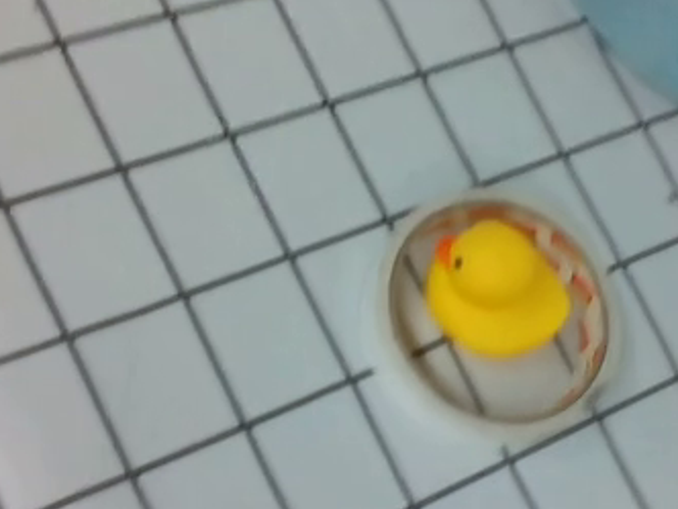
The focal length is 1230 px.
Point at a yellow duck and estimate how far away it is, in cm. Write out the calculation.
Pixel: (497, 297)
Edge pixels: (455, 236), (531, 350)
Apparent size = √((531 − 455)² + (350 − 236)²) = 137 px
True size ≈ 4.8 cm
Distance from the camera = focal length × true size ÷ apparent size = 1230 × 4.8 ÷ 137 = 43.1 cm
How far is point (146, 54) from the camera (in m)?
0.43
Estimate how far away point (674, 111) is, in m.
0.49
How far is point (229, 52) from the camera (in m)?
0.44
